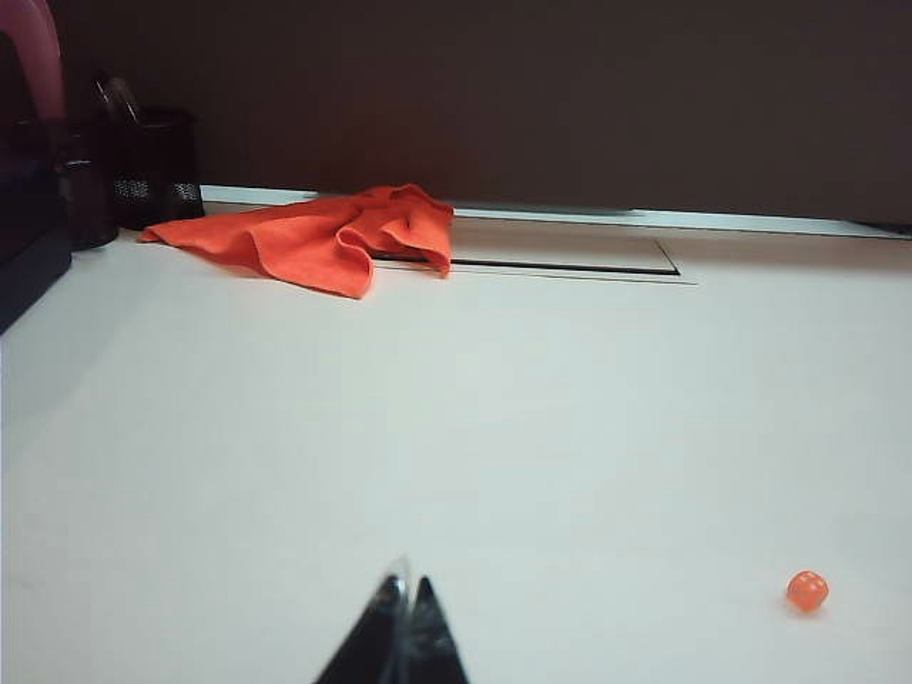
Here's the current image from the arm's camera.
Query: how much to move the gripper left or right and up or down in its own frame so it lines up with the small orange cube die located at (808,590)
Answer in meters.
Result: You'd move 0.152 meters right and 0.145 meters down.
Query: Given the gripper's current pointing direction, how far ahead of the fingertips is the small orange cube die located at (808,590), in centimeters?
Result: Estimated 12.6 centimeters.
